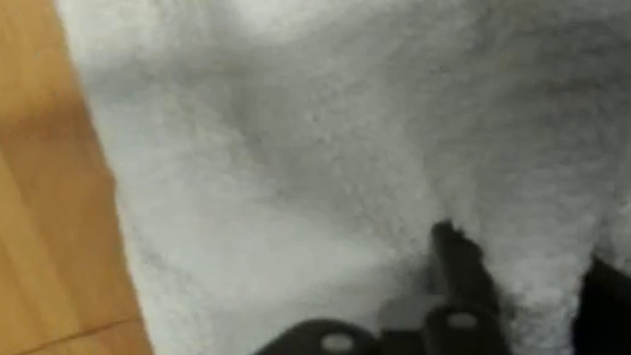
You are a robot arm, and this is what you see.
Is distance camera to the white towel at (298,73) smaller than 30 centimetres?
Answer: yes
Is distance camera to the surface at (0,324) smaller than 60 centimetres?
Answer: yes
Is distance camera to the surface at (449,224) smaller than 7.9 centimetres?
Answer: no
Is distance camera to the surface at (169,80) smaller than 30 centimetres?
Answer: yes
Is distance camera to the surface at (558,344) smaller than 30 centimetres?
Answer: yes
